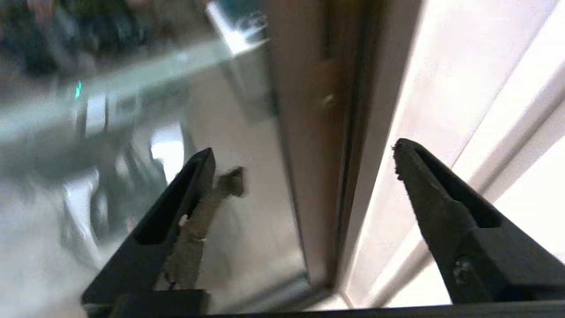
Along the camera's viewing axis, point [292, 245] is 115.7 cm out.
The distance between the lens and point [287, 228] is 118.8 cm.
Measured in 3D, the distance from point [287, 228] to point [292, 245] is 7.3 cm.
